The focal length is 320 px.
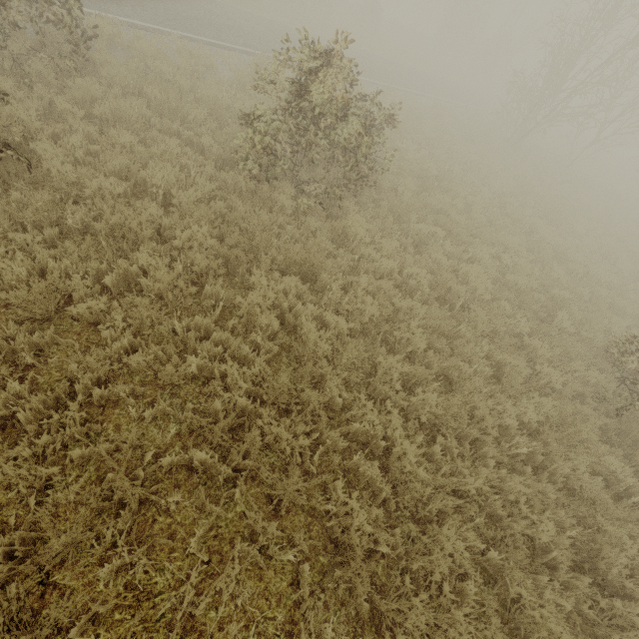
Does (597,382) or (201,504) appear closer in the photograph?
(201,504)

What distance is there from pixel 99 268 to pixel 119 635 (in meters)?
3.94

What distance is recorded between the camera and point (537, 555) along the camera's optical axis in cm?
416

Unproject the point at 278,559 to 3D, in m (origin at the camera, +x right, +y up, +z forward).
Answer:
(-0.41, -2.40, 3.20)

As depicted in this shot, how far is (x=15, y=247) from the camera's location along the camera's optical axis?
13.2ft

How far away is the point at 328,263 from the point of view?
580 cm

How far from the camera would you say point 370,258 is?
267 inches

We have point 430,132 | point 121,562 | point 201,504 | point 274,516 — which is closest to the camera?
point 121,562

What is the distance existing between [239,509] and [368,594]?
1506 mm

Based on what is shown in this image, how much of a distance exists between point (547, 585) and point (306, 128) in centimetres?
791

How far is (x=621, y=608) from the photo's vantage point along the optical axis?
366 cm

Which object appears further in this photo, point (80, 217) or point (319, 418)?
point (80, 217)

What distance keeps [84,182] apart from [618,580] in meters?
9.36

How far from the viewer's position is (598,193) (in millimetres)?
19703

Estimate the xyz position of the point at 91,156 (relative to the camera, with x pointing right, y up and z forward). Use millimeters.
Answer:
(-4329, 3098, 6062)

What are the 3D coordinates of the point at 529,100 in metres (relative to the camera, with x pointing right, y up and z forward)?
(12.52, 13.05, 19.03)

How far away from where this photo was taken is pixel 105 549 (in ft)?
9.34

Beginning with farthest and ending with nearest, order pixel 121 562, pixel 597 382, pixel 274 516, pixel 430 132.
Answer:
pixel 430 132 > pixel 597 382 > pixel 274 516 > pixel 121 562

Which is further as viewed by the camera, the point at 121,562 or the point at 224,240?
the point at 224,240
